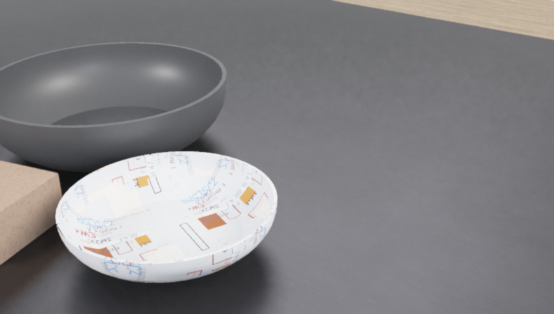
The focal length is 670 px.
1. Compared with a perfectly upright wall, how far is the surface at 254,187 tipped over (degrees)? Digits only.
29
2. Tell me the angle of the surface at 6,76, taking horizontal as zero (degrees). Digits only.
87
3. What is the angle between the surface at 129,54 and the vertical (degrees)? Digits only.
6
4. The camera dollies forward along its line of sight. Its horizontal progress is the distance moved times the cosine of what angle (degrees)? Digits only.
27
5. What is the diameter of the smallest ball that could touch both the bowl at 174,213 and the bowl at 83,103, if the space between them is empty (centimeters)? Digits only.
1.1
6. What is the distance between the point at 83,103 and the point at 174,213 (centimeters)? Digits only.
18.1
